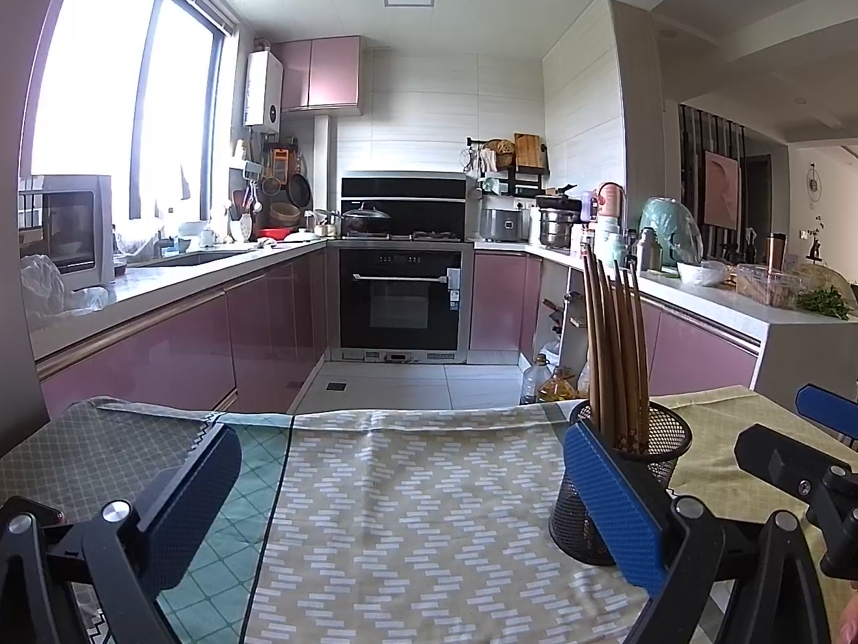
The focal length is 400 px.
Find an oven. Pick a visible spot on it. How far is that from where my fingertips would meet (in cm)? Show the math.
Where the fingertips would meet: pixel (400, 415), depth ~ 13.1 cm
Oven: pixel (400, 299), depth ~ 250.5 cm
Ahead = object depth - fingertip depth = 250.5 - 13.1 = 237.4 cm
Right of the fingertips ~ -0.6 cm
Down from the fingertips ~ -11.0 cm
Straight-line distance = sqrt(ahead**2 + right**2 + down**2) = sqrt(237.4**2 + (-0.6)**2 + (-11.0)**2) = 237.7 cm
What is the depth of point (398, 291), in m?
2.494
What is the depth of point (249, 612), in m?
0.178
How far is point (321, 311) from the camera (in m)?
2.501
